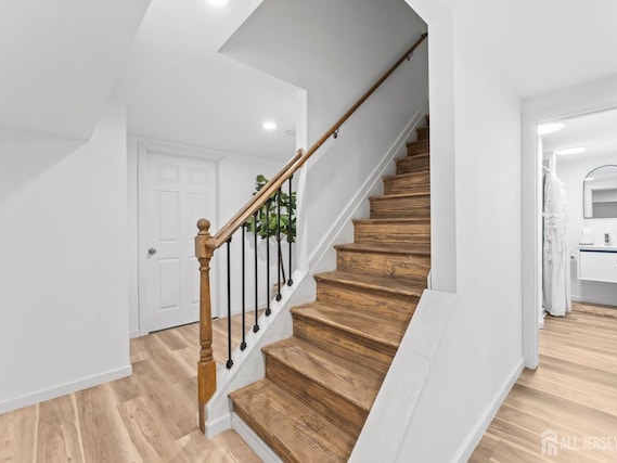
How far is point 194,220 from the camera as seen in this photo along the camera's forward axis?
3.74 metres

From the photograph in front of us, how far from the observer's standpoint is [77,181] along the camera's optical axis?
223cm

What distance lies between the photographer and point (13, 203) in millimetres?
2016

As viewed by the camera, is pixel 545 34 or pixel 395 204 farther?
pixel 395 204

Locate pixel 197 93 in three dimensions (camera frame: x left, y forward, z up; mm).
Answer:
(853, 2336, 1063)

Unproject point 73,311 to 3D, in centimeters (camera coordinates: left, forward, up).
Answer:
(173, 222, -59)

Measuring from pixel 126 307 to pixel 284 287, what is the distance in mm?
1357

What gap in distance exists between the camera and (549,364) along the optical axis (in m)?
2.49

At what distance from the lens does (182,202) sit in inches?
144

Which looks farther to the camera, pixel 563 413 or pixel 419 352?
pixel 563 413

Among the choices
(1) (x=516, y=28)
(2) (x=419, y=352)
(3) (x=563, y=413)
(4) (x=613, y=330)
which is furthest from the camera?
(4) (x=613, y=330)

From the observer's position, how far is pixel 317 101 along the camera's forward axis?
7.43 ft

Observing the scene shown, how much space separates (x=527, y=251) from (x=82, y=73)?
300 centimetres

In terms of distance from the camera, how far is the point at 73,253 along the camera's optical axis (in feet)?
7.29

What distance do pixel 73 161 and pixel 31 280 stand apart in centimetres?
88

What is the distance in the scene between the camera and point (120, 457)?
155cm

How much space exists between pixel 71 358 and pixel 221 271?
72.9 inches

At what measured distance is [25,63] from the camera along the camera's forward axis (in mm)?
1208

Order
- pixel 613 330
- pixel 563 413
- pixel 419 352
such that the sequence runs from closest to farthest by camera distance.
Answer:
pixel 419 352
pixel 563 413
pixel 613 330

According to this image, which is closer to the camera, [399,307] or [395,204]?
[399,307]

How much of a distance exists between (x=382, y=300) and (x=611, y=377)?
1995 millimetres

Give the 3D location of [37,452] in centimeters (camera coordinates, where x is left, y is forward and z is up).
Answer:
(144, 161, -118)

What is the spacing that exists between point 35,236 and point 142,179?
1.39 meters
